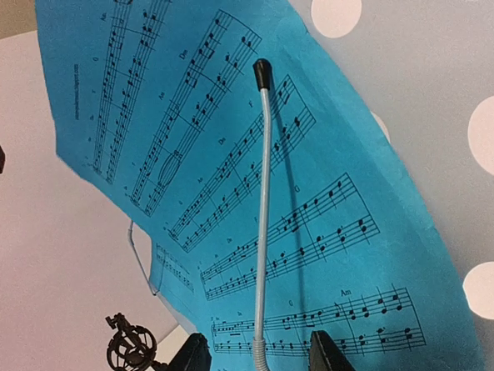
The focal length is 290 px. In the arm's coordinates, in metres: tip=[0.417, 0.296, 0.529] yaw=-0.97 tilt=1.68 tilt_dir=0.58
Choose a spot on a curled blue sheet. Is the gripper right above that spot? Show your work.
Curled blue sheet: pixel (354, 279)
Where the gripper would land: (261, 352)
Gap right in the image ≈ 0.038 m
Gap up in the image ≈ 0.007 m
Image right, in the arm's axes = (cos(yaw), sin(yaw)) = (cos(-0.97), sin(-0.97)) = (0.565, -0.825)
Image up, in the arm's axes = (-sin(yaw), cos(yaw)) = (0.825, 0.565)
Move = gap right × image right + gap up × image up = 0.038 × (0.565, -0.825) + 0.007 × (0.825, 0.565) = (0.027, -0.027) m
Target = tip + move = (0.417, 0.296) + (0.027, -0.027) = (0.444, 0.269) m
Distance to move = √(0.027² + (-0.027)²) = 0.038 m
Lined up (within 0.02 m)? 0.038 ≥ 0.02, so no
